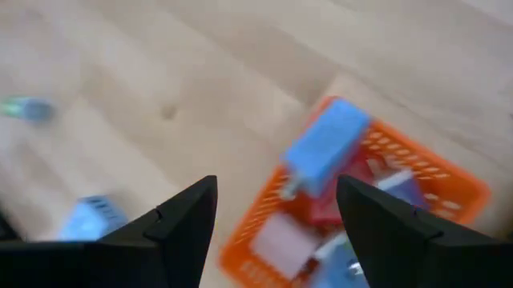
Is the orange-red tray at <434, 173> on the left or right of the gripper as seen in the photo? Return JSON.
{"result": "right"}
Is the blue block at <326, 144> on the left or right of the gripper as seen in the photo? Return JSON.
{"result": "right"}
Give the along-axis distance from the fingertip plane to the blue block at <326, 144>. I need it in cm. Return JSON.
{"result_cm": 5.5}
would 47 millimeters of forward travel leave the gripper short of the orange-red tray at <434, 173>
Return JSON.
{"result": true}
